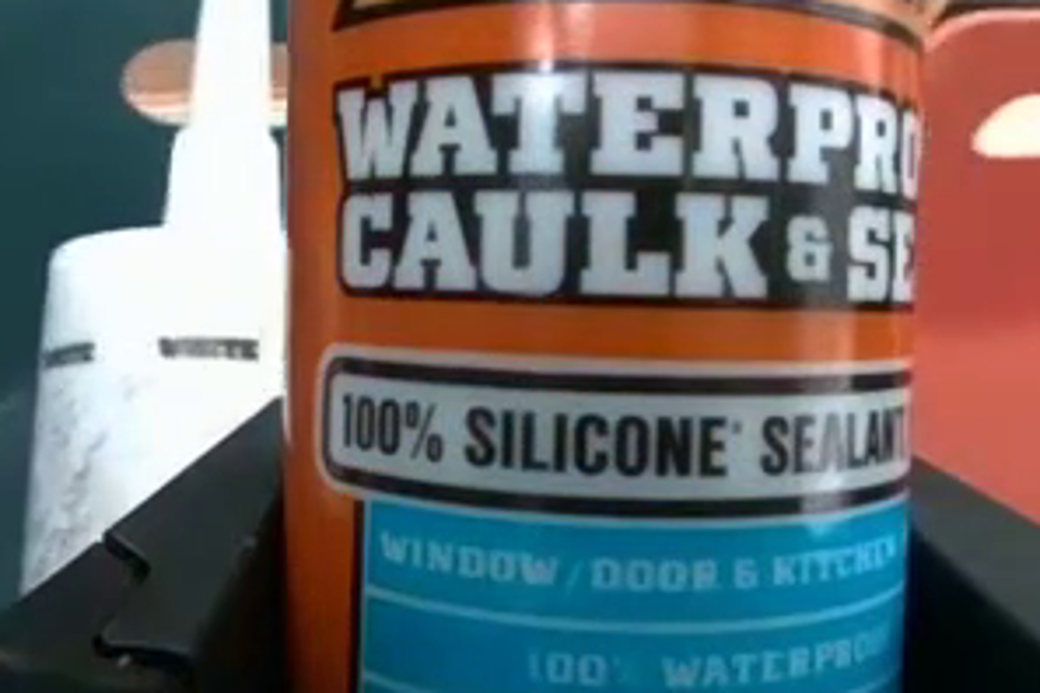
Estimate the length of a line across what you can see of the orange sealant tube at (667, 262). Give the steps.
Actual span ≈ 4.0 cm
Opposite edges: (291, 257), (907, 266)
Span in the image = √((907 - 291)² + (266 - 257)²) = 616 px
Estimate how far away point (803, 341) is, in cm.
6.6
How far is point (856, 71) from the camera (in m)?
0.068
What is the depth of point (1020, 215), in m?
0.314
